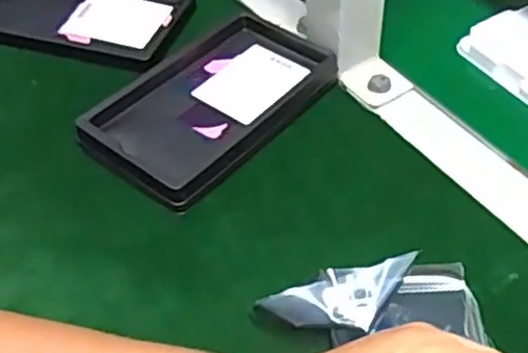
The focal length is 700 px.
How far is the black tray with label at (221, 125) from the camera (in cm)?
47.0
